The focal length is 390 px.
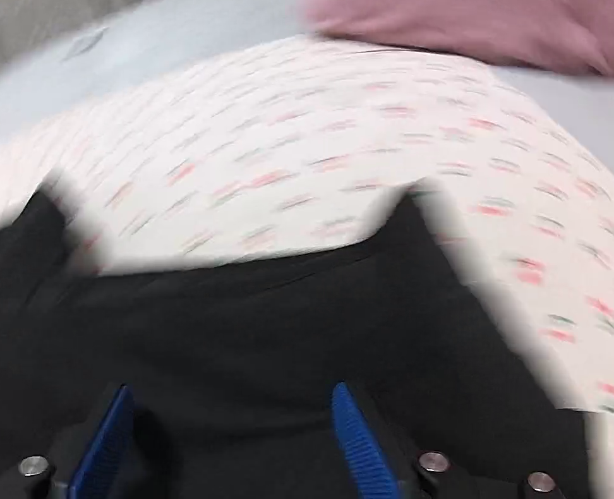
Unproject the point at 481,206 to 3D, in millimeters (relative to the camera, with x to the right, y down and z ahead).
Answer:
(95, -25, 195)

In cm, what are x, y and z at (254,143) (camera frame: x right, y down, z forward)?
(-3.5, -7.6, 26.6)

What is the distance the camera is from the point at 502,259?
0.558 feet

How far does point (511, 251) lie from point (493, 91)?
0.181m

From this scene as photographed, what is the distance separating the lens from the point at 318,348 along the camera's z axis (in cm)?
14.3

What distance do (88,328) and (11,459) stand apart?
73 millimetres

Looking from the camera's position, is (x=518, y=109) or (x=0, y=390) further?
(x=518, y=109)

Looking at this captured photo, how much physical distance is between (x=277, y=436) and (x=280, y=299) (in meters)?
0.056

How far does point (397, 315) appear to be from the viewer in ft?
0.485

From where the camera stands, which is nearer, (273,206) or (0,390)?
(0,390)

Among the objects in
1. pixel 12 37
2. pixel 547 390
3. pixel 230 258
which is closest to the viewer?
pixel 547 390

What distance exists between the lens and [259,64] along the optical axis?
0.384 meters

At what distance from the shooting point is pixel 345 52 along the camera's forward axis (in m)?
0.364

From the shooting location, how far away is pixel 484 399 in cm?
12.3

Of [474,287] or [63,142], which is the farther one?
[63,142]

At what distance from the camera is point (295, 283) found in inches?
6.43

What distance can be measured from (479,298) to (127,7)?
204.2 cm

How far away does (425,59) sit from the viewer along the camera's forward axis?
32.9 cm

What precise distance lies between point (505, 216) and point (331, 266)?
10.2 centimetres

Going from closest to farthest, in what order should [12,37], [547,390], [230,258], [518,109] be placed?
[547,390] < [230,258] < [518,109] < [12,37]

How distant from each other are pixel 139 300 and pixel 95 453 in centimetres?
10.3

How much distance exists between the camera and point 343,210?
0.673ft

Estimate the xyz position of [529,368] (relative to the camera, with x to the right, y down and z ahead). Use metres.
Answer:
(0.091, 0.044, 0.131)
